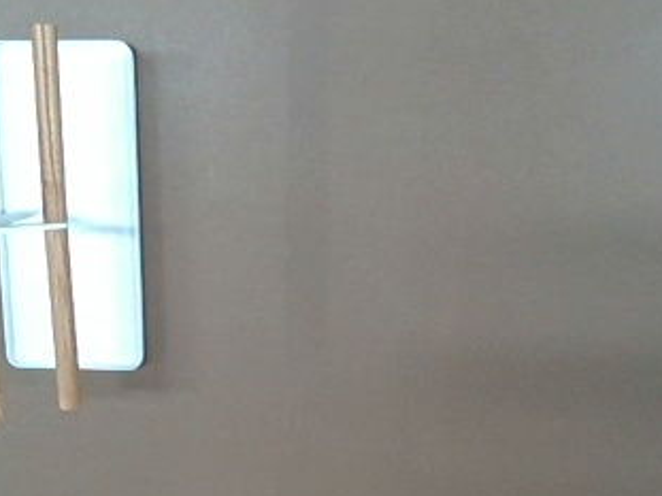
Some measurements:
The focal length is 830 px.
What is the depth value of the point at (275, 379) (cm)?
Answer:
62.4 centimeters
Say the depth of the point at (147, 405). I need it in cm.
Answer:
63.1 centimeters
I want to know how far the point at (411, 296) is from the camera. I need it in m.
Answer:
0.612 meters
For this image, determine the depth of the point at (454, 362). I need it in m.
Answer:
0.617 meters
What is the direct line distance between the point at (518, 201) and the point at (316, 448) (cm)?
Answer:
24.0 centimeters
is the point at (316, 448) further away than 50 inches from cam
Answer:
no
